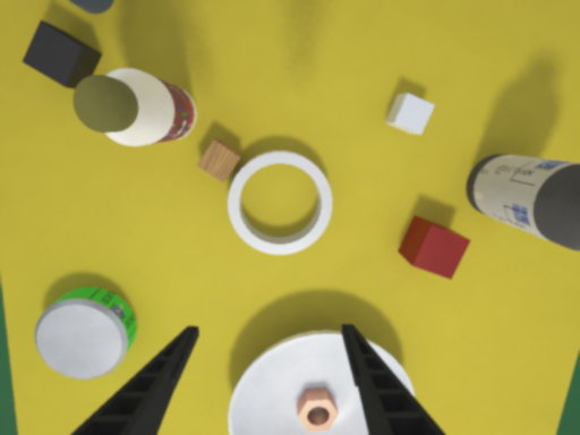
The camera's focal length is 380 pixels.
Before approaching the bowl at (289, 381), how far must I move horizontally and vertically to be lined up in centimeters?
Right: 0.8 cm, down: 17.7 cm
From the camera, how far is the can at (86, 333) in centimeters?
35.5 cm
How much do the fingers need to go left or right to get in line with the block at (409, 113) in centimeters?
Right: 11.3 cm
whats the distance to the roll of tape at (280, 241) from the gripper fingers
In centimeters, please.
19.4 cm
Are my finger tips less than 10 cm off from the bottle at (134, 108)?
No
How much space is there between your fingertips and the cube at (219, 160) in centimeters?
19.5 cm
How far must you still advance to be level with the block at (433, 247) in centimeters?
17.6 cm
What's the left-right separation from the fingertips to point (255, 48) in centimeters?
Left: 2.2 cm
